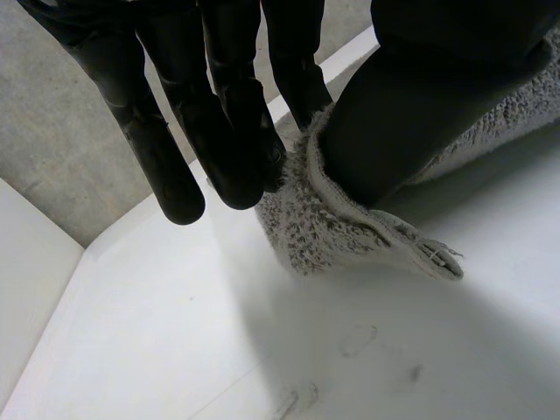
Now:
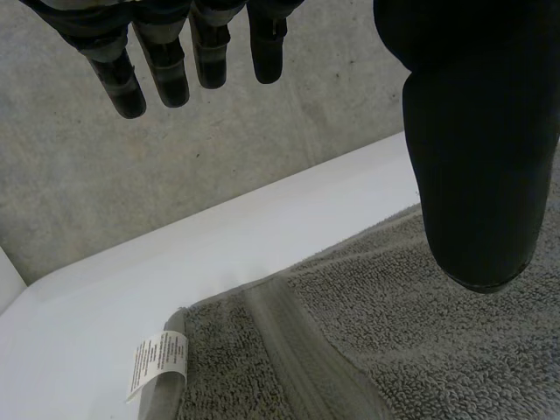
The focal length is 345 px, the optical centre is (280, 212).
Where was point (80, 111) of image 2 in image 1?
[73, 70]
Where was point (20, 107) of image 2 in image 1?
[16, 81]
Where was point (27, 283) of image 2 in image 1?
[84, 247]
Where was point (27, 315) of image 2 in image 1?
[94, 266]
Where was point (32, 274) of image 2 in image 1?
[86, 238]
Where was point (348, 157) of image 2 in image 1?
[350, 45]
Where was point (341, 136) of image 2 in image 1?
[337, 25]
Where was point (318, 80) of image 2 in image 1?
out of view
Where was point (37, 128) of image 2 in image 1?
[39, 99]
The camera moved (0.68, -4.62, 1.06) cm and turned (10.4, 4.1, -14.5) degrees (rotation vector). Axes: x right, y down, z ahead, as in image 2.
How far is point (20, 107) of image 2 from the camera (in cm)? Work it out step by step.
Same point in image 1: (16, 81)
Lens distortion: small
With the camera's turn undone = (16, 81) rotated by (-10.4, -4.1, 14.5) degrees = (29, 80)
Shift in y = 80 − 107 = -27 px
Pixels from centre = 80 − 212 = -132 px
Depth = (focal length × move down − pixels from centre × move ahead) / shift = (345 × (-4.62) − (-132) × 1.06) / (-27) = (-1593.9 − (-139.92)) / (-27) = -1453.98 / (-27) = 53.9 cm
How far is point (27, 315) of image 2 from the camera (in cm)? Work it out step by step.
Same point in image 1: (94, 266)
Lens distortion: small
With the camera's turn undone = (94, 266) rotated by (-10.4, -4.1, 14.5) degrees = (37, 279)
Shift in y = 279 − 315 = -36 px
Pixels from centre = 279 − 212 = 67 px
Depth = (focal length × move down − pixels from centre × move ahead) / shift = (345 × (-4.62) − 67 × 1.06) / (-36) = (-1593.9 − 71.02) / (-36) = -1664.92 / (-36) = 46.2 cm
